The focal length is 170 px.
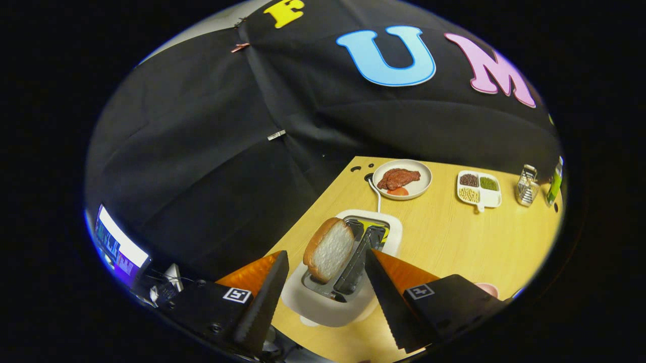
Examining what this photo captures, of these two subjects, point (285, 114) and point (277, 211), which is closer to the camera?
point (285, 114)

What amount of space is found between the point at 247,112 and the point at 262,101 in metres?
0.109

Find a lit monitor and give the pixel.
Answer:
[119, 246]

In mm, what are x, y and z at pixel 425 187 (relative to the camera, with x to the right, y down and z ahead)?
(298, -1, 447)

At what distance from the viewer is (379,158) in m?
0.680

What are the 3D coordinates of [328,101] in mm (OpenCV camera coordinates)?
(1, -420, 608)

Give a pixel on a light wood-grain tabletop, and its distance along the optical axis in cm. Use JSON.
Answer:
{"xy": [453, 237], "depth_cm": 29.1}

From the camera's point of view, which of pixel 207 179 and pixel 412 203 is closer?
pixel 412 203

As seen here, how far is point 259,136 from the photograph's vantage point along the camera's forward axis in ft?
2.280

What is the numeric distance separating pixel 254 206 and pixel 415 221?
67.7cm

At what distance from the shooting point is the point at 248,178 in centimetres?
69.3

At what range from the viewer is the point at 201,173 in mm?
524

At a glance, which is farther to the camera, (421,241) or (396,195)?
(396,195)

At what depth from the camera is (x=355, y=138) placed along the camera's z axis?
700 millimetres

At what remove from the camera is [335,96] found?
0.575 metres

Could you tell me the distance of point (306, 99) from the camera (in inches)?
25.54

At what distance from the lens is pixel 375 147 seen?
2.248 ft

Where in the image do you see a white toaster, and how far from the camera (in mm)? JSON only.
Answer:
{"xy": [342, 282], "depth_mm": 175}

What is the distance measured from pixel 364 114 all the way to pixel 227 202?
0.715 metres

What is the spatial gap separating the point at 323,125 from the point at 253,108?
0.353m
